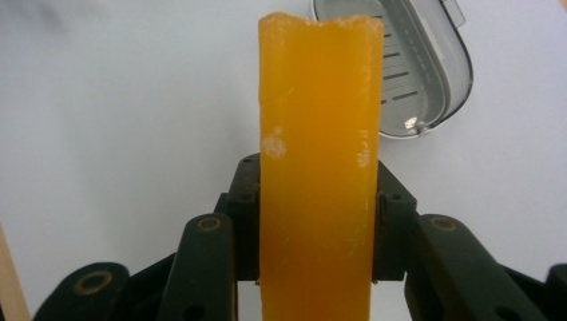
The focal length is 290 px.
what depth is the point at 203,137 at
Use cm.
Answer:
23.0cm
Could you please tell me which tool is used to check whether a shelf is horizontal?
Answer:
A spirit level
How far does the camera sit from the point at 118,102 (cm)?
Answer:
23.0cm
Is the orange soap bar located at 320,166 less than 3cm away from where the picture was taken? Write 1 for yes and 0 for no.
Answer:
0
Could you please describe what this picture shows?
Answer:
A black gripper holds a worn orange bar above a white surface, with a clear and grey slotted container behind it.
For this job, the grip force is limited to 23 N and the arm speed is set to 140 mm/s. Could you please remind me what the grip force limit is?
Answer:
23 N
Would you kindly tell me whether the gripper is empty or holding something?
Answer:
Holding something
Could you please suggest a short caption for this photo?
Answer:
Orange bar in a black gripper
